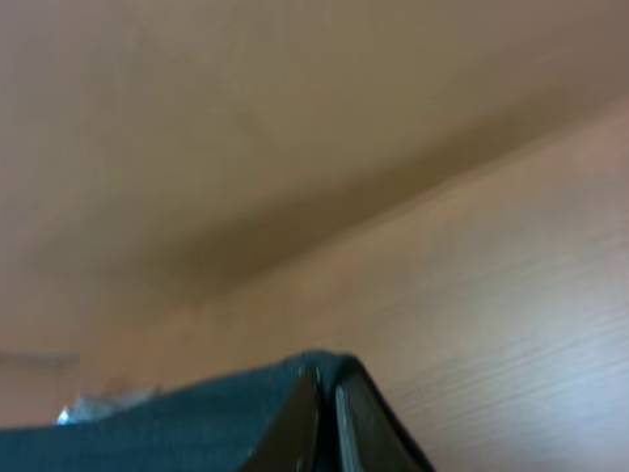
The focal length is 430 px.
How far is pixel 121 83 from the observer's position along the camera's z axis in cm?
42.5

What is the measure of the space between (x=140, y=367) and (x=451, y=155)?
2.499 ft

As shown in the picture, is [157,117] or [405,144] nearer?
[157,117]

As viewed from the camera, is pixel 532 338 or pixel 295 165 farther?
pixel 295 165

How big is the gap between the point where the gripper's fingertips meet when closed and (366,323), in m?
0.551

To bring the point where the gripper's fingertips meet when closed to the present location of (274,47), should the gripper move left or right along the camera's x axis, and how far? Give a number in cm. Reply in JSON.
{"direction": "left", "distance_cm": 4.2}

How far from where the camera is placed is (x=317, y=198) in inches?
24.70

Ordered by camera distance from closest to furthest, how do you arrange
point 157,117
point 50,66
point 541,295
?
point 50,66
point 157,117
point 541,295

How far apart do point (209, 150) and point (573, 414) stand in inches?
19.74

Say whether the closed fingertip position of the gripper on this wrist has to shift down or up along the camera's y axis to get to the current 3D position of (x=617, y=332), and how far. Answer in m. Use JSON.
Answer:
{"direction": "down", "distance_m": 0.069}

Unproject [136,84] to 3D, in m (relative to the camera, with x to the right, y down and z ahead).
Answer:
(-0.177, -0.151, 0.427)

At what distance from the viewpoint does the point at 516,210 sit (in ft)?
1.853

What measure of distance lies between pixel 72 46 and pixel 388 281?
480mm

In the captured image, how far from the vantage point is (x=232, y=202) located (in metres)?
0.610

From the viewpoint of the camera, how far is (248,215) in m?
0.639

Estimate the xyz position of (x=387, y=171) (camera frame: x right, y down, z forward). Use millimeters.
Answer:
(103, -91, 595)

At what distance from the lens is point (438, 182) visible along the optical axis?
0.633 metres

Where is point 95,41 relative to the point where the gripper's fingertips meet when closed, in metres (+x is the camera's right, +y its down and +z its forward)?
(-0.200, -0.209, 0.289)

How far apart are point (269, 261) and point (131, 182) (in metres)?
0.286

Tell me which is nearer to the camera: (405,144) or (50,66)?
(50,66)

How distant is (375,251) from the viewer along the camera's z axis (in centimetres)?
67.6

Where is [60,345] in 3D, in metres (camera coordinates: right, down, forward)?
(-0.564, 0.244, 0.959)

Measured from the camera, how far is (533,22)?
427 mm

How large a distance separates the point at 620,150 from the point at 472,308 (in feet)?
0.889

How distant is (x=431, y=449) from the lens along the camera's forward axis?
0.505 meters

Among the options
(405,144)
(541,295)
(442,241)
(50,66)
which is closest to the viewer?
(50,66)

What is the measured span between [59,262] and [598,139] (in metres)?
0.800
